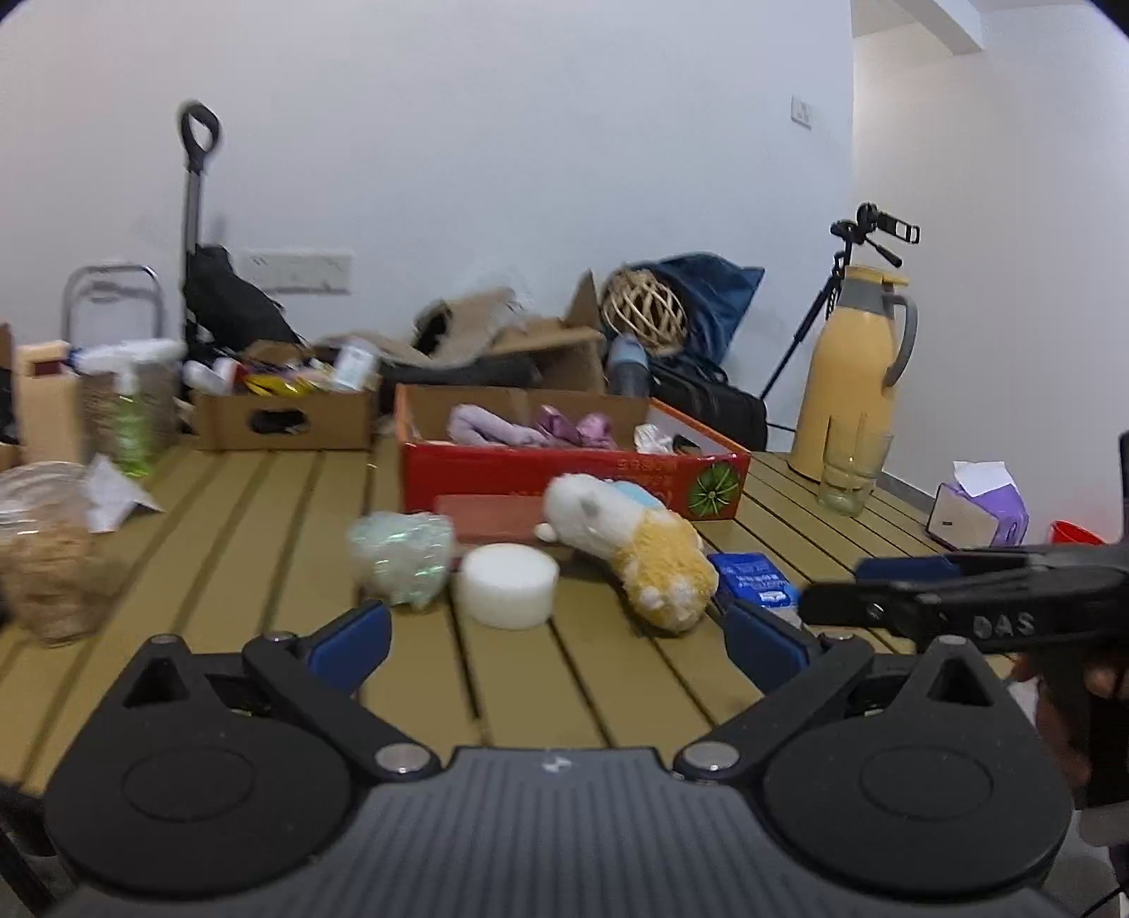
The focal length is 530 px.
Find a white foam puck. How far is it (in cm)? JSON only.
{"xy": [503, 584], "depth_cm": 30.3}
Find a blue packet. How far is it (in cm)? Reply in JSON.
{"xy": [753, 584], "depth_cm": 34.6}
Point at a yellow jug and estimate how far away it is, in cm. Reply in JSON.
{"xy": [859, 380], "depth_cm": 61.2}
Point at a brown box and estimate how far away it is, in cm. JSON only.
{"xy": [283, 417], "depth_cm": 53.2}
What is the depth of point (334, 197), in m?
0.959
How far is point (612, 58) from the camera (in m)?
1.001
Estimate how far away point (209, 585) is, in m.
0.298
